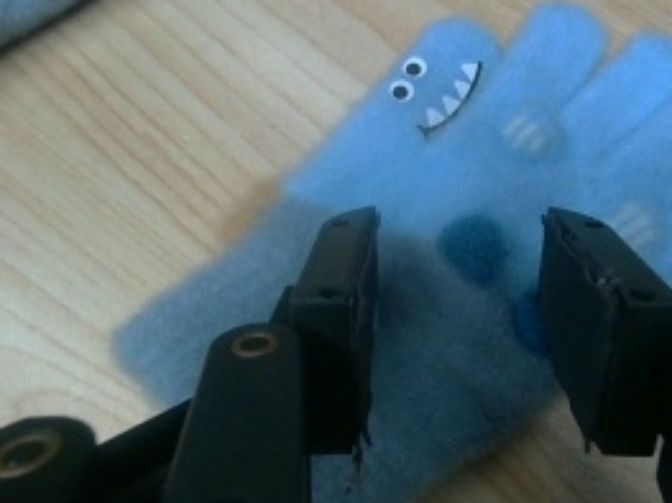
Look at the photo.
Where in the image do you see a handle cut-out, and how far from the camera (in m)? Not in the image
Tell me the distance from the camera to the blue glove near column 466, row 271. No need to be exact. 0.10 metres
